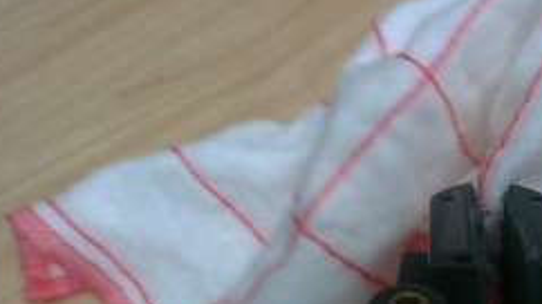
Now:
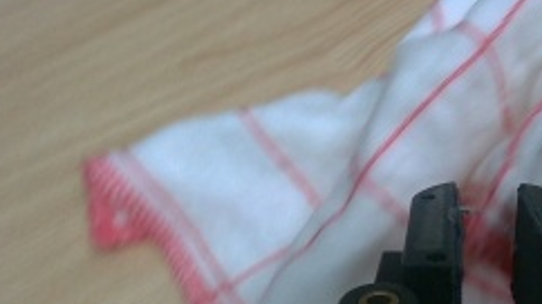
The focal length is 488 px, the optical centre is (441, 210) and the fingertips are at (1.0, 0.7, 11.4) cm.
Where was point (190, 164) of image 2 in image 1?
[125, 209]
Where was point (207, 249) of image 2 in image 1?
[148, 298]
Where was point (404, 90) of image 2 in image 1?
[345, 126]
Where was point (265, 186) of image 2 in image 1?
[206, 228]
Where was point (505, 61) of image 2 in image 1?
[453, 89]
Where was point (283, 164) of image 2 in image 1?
[224, 203]
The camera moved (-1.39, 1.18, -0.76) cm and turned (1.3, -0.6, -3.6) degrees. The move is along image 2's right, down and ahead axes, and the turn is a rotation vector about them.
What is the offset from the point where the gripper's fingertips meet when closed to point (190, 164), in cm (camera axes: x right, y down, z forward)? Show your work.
Same point in image 1: (125, 209)
Lens distortion: small
Without the rotation = (125, 209) rotated by (-1.3, 0.6, 3.6) degrees = (133, 200)
Disparity in x = 133 - 190 = -57 px
Pixels from centre = 133 - 441 = -308 px
Depth = (focal length * move right - pixels from centre * move ahead) / disparity = (488 * (-1.39) - (-308) * (-0.76)) / (-57) = (-678.32 - 234.08) / (-57) = -912.4 / (-57) = 16.0 cm
Right of the camera = (x - centre x) * depth / focal length = (190 - 441) * 16.0 / 488 = -8.2 cm
Down from the camera = (y - centre y) * depth / focal length = (164 - 210) * 16.0 / 488 = -1.5 cm
From the fingertips = (right, down, depth) - fingertips = (-8.2, -1.5, 16.0) - (1.0, 0.7, 11.4) = (-9.2, -2.2, 4.6) cm
Between the fingers? no
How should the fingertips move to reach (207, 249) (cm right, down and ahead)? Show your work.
Same point in image 1: (148, 298)
Lens distortion: small
Without the rotation = (148, 298) rotated by (-1.3, 0.6, 3.6) degrees = (149, 290)
Disparity in x = 149 - 207 = -58 px
Pixels from centre = 149 - 441 = -292 px
Depth = (focal length * move right - pixels from centre * move ahead) / disparity = (488 * (-1.39) - (-292) * (-0.76)) / (-58) = (-678.32 - 221.92) / (-58) = -900.24 / (-58) = 15.5 cm
Right of the camera = (x - centre x) * depth / focal length = (207 - 441) * 15.5 / 488 = -7.4 cm
Down from the camera = (y - centre y) * depth / focal length = (249 - 210) * 15.5 / 488 = 1.2 cm
From the fingertips = (right, down, depth) - fingertips = (-7.4, 1.2, 15.5) - (1.0, 0.7, 11.4) = (-8.4, 0.5, 4.1) cm
Between the fingers? no
